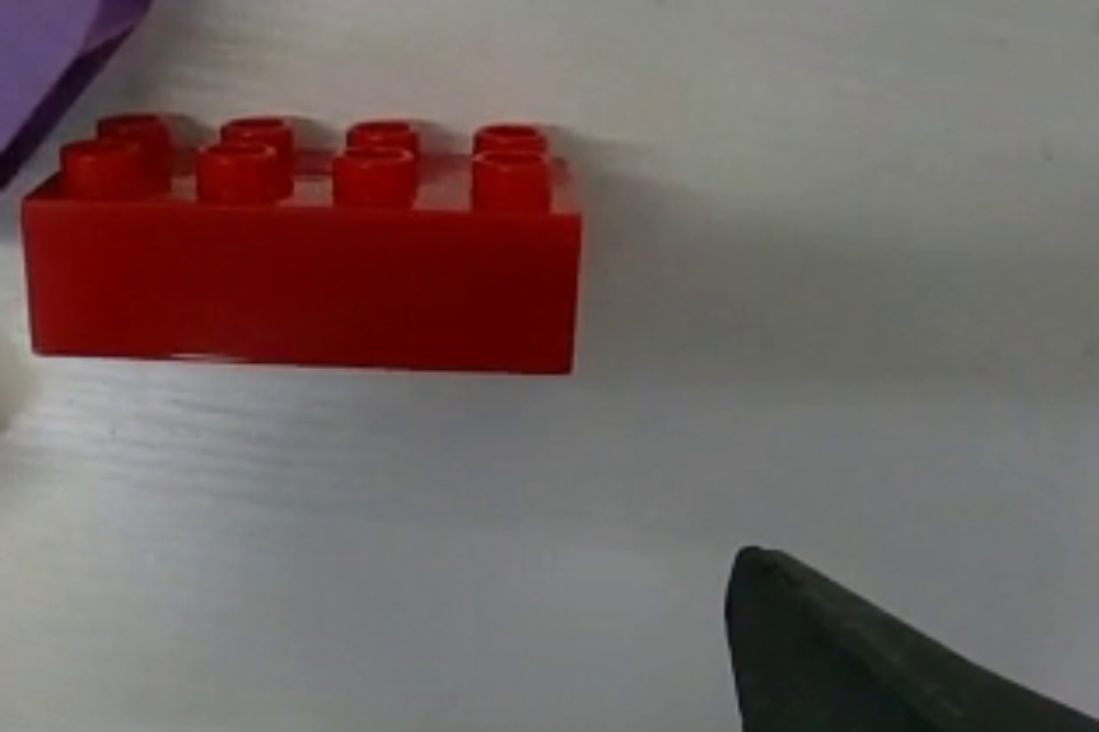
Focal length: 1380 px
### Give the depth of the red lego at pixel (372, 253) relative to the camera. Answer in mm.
155

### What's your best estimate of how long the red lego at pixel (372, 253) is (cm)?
6.3

